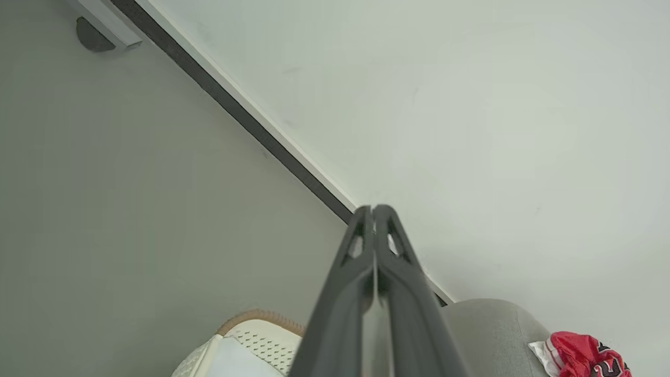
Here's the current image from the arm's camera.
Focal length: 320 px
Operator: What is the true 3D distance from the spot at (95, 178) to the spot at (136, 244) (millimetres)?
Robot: 120 mm
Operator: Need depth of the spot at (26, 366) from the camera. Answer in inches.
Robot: 14.3 in
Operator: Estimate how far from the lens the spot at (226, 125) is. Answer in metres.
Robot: 0.770 m
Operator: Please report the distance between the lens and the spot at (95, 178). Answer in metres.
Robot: 0.517 m
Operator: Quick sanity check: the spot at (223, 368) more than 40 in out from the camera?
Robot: no
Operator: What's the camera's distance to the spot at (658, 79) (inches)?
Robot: 21.0 in
